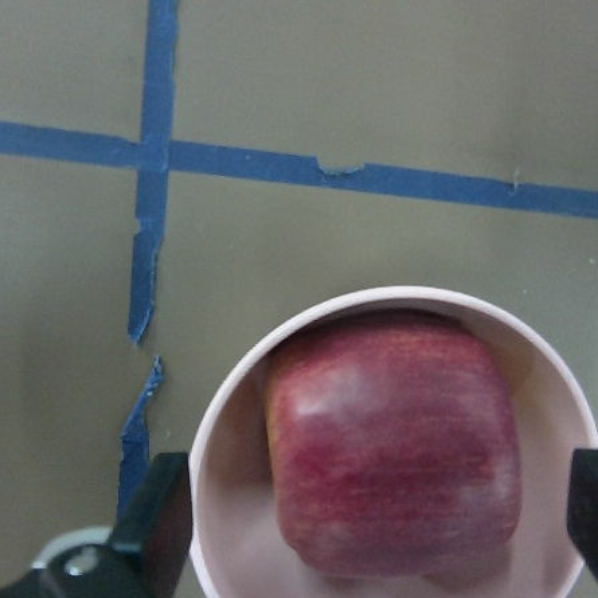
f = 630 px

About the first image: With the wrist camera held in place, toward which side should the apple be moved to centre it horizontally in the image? left
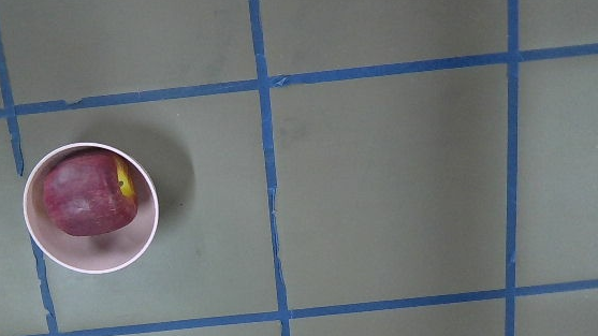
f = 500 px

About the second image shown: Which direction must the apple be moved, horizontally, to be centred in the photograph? right
